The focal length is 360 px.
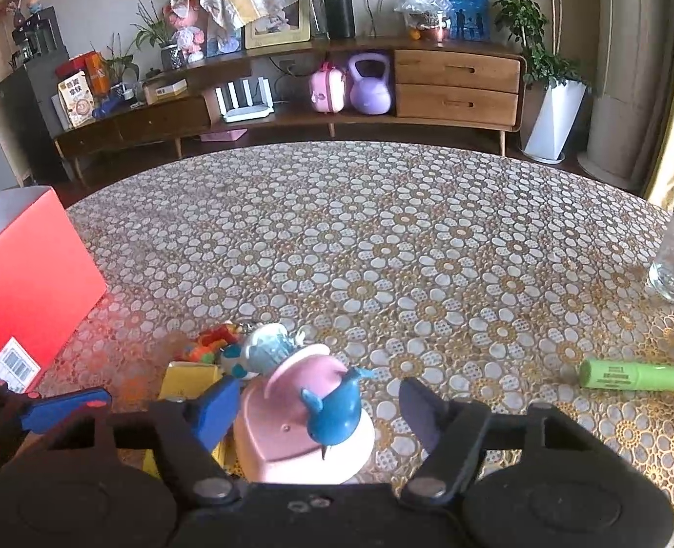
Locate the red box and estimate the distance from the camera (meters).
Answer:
(22,278), 0.190 meters

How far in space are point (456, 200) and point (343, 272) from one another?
0.460 feet

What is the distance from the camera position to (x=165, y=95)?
149.8 cm

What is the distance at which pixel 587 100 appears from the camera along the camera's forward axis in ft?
4.107

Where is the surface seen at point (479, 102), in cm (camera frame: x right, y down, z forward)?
(57.4, -69.1, 126.7)

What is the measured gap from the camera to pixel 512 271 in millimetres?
251

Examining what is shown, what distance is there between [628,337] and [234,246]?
0.320m

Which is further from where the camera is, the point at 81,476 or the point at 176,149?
the point at 176,149

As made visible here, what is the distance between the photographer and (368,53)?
1.277 metres

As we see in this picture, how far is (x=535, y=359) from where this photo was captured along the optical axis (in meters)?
0.194

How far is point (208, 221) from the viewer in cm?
33.6

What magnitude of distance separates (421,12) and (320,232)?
137.0 cm

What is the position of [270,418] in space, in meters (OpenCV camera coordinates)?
(-0.031, 0.067, 0.159)

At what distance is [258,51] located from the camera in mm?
1430

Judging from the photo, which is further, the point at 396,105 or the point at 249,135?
the point at 249,135

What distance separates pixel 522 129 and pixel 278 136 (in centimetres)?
117.1

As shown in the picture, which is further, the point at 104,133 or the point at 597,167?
the point at 104,133

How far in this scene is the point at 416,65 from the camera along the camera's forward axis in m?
1.225
